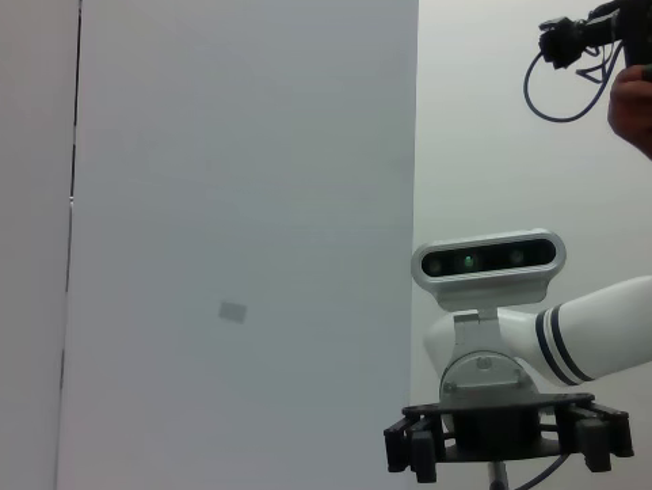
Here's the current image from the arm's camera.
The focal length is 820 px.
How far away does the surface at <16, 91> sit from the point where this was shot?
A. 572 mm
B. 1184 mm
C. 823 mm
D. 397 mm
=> C
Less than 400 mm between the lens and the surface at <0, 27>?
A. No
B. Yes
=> A
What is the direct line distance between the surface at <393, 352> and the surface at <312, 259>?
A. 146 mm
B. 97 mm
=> A
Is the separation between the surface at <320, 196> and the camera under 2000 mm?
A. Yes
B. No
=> A
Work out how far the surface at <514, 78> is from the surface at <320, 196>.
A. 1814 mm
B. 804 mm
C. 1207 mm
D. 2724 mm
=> B
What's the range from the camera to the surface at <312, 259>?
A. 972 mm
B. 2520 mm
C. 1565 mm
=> A
